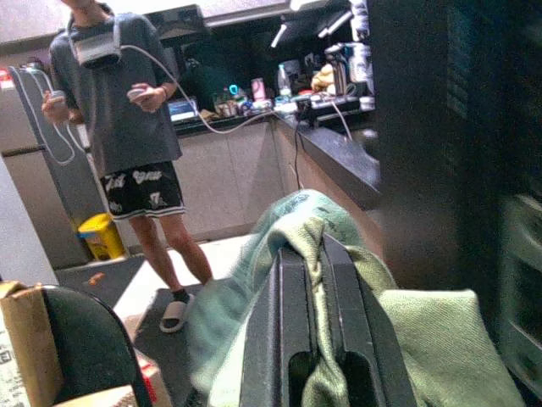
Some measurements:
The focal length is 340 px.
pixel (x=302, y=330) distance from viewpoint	7.0 cm
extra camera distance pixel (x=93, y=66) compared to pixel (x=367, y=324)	108.0 cm
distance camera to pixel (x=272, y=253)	9.7 cm
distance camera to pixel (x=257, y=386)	6.4 cm
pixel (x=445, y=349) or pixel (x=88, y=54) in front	Pixel (x=445, y=349)
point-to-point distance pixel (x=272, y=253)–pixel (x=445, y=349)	5.2 cm
